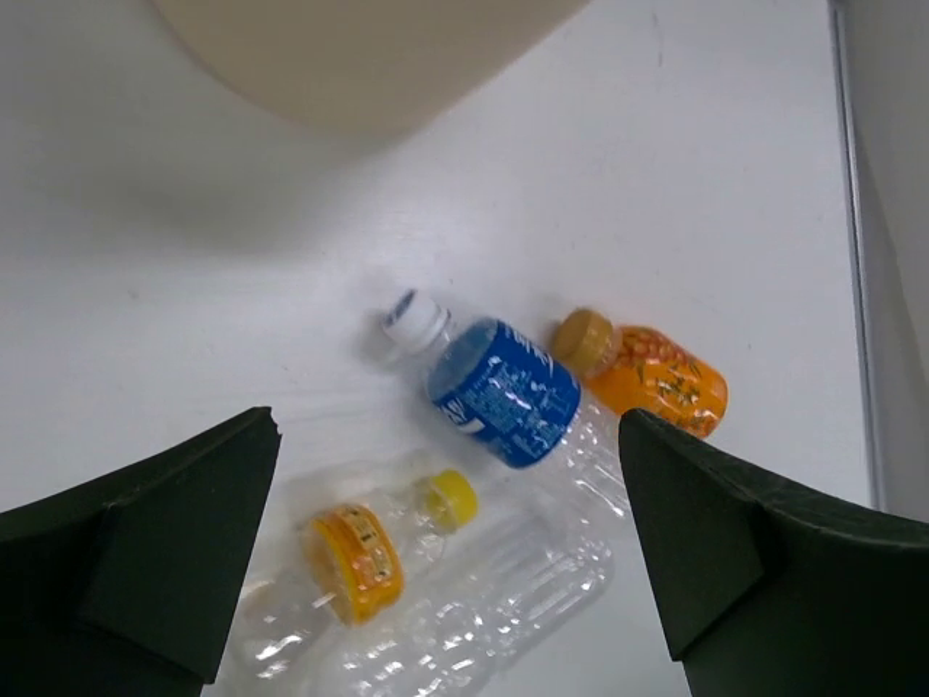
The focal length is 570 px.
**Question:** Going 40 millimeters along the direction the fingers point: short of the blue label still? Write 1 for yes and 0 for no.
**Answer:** 1

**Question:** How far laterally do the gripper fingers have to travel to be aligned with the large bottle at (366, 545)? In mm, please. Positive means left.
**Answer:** +42

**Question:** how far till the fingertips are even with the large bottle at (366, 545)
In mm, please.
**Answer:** 18

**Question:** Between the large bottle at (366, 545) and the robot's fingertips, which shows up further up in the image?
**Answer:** the robot's fingertips

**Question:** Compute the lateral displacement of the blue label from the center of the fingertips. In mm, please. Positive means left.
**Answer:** -29

